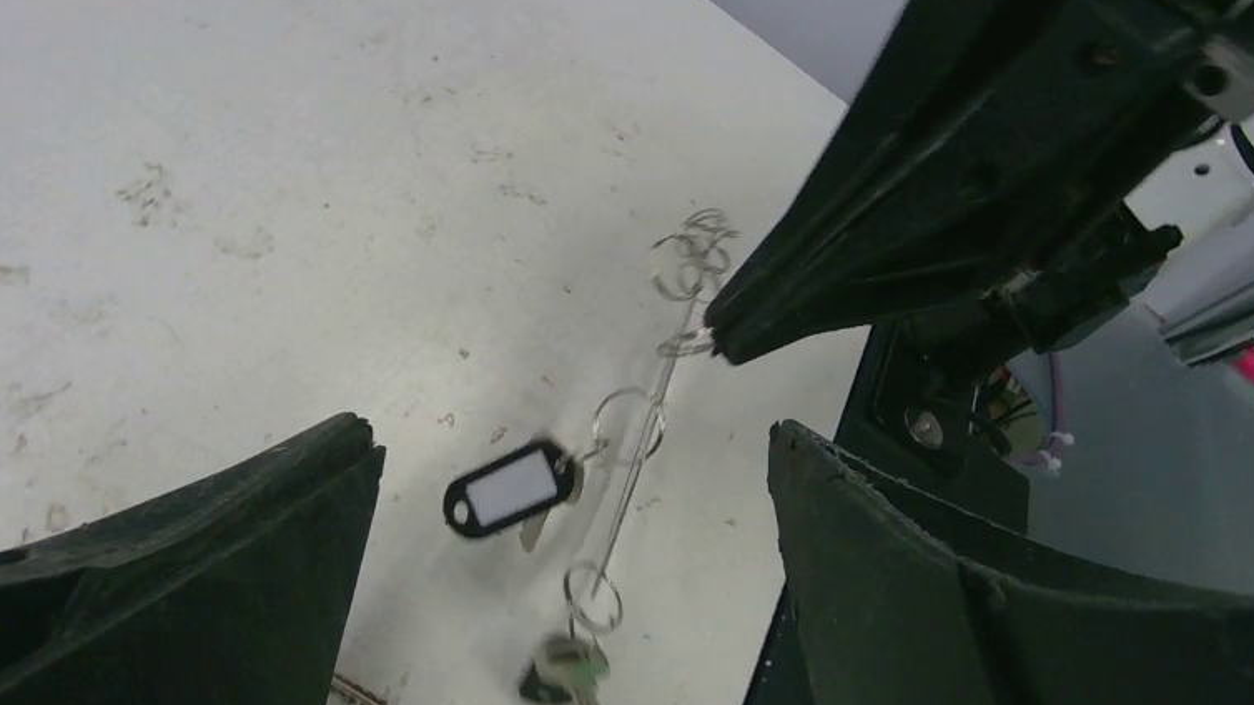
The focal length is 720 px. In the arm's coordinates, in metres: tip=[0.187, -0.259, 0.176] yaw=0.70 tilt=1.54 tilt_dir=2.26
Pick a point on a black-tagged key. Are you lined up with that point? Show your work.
Black-tagged key: pixel (486, 514)
Going straight down, the gripper lands at: (400, 633)
Error right in the picture ≈ 0.010 m
Error up in the picture ≈ 0.021 m
Picture right, in the arm's axes = (cos(yaw), sin(yaw)) = (cos(0.70), sin(0.70)) = (0.765, 0.644)
Picture up, in the arm's axes = (-sin(yaw), cos(yaw)) = (-0.644, 0.765)
Move = error right × picture right + error up × picture up = 0.010 × (0.765, 0.644) + 0.021 × (-0.644, 0.765) = (-0.006, 0.023) m
Goal = tip + move = (0.187, -0.259) + (-0.006, 0.023) = (0.181, -0.236) m
Length of the move = √((-0.006)² + 0.023²) = 0.024 m
Lined up (within 0.02 m)? 0.024 ≥ 0.02, so no
